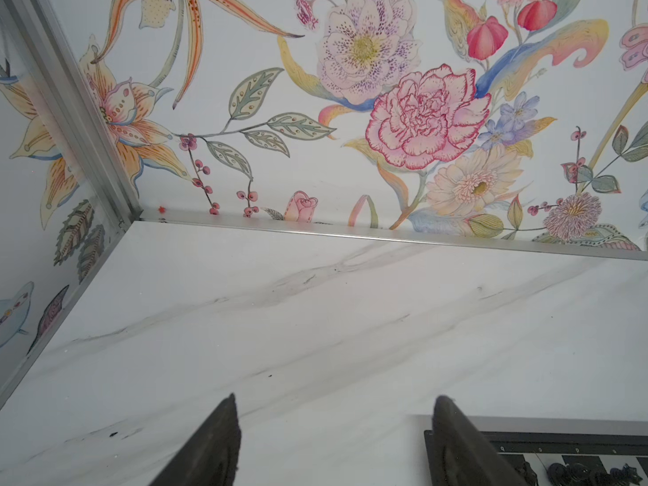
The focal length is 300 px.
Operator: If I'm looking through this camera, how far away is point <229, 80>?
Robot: 37.6cm.
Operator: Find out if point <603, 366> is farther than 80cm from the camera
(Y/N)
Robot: N.
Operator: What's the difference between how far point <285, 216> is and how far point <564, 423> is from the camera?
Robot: 21.0cm.
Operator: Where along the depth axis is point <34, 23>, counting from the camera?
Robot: 31.7cm.
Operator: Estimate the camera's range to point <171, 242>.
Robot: 43.4cm.
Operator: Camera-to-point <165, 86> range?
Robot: 38.3cm.
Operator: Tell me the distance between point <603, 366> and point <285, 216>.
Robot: 46.4cm.
